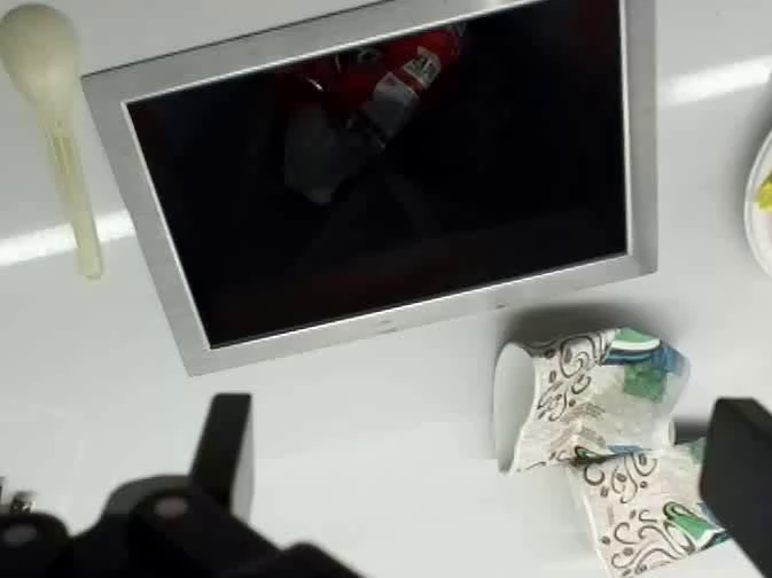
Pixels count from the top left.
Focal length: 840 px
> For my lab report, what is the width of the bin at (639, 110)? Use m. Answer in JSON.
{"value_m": 0.186}
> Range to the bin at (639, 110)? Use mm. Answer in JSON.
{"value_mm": 448}
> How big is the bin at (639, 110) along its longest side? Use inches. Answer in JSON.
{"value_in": 11.3}
